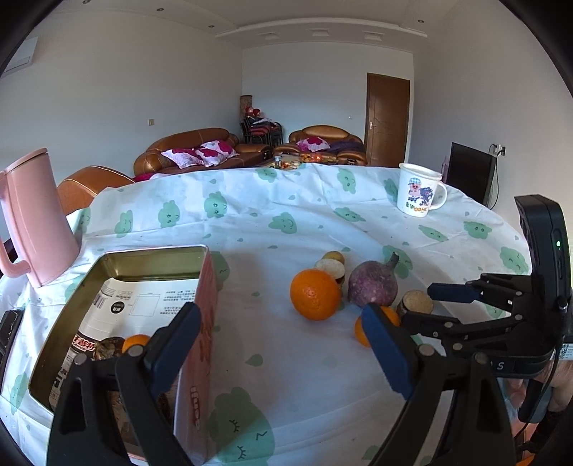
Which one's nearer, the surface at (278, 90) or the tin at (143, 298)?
the tin at (143, 298)

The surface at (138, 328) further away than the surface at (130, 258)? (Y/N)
N

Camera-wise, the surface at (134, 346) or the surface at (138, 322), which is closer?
the surface at (134, 346)

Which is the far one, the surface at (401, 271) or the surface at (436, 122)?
the surface at (436, 122)

